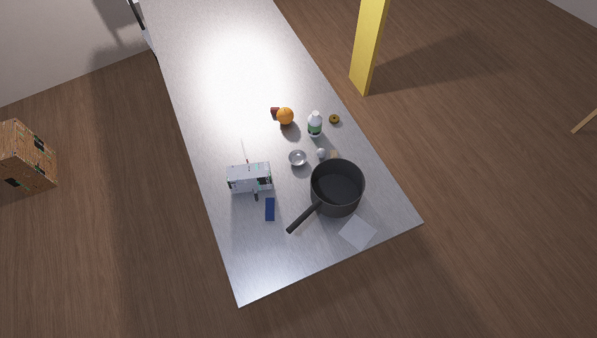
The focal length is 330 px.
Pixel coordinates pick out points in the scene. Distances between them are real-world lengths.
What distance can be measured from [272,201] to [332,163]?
274 mm

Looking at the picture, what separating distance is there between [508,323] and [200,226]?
1.913 meters

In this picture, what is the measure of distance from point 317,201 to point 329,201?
0.441ft

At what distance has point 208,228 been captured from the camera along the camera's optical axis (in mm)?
2141

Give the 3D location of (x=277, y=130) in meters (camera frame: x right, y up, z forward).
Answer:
(-0.095, 0.170, 1.455)

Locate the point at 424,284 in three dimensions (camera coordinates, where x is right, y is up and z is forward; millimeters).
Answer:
(751, -689, 1949)

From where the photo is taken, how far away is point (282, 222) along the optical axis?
123.3 centimetres

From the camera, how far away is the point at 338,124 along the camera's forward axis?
1.468m

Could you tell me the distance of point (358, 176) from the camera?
4.088 feet

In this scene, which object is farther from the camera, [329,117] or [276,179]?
[329,117]

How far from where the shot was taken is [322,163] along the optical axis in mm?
1243

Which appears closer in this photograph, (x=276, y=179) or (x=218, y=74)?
(x=276, y=179)

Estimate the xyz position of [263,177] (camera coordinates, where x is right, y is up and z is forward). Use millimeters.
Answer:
(-130, -33, 1221)

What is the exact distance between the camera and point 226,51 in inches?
68.02

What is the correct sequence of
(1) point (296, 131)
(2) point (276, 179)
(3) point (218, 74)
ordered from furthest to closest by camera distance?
1. (3) point (218, 74)
2. (1) point (296, 131)
3. (2) point (276, 179)

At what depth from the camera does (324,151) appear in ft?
4.431

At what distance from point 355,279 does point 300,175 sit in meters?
0.957

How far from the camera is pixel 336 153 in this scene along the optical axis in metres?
1.372

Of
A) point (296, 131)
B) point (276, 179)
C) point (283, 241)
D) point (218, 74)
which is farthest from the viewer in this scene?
point (218, 74)

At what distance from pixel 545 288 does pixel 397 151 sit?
1210 mm

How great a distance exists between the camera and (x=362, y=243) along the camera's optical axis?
1.184 meters

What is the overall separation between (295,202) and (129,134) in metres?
1.852

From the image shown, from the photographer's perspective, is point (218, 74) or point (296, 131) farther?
point (218, 74)
